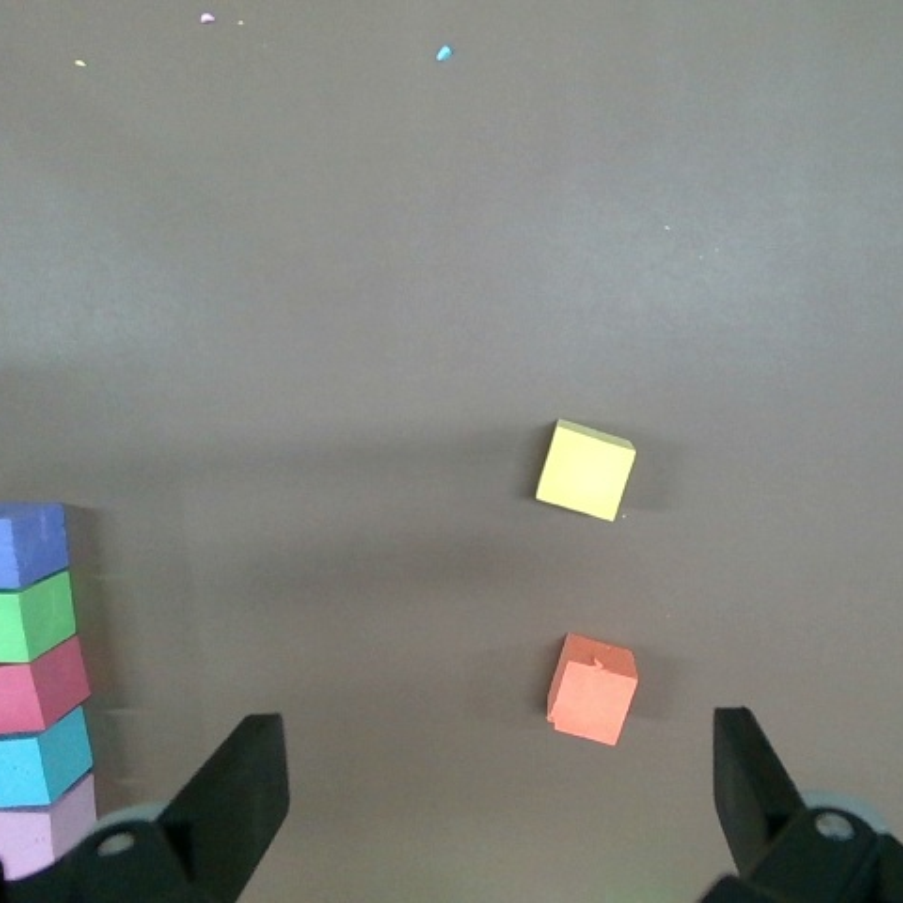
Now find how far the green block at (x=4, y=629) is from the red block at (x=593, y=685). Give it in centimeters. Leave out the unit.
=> 47.5
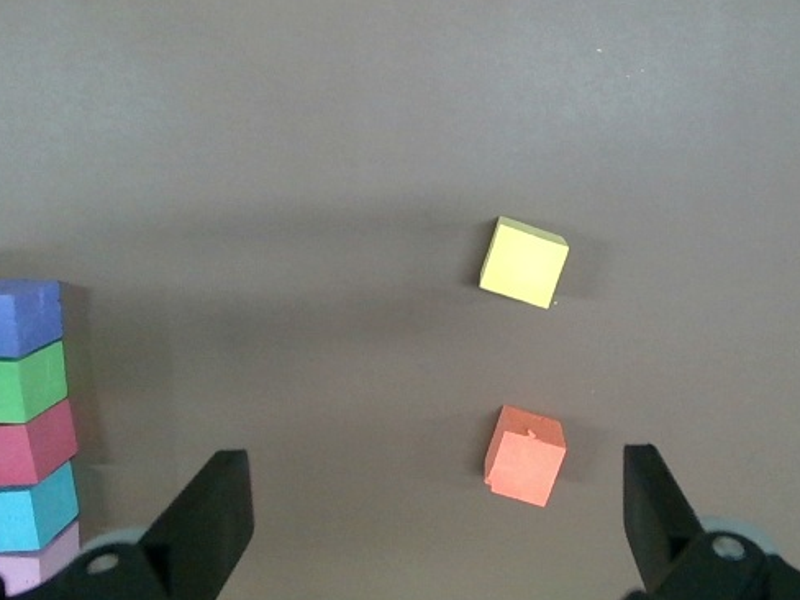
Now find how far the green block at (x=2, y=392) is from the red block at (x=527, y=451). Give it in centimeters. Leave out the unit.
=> 47.7
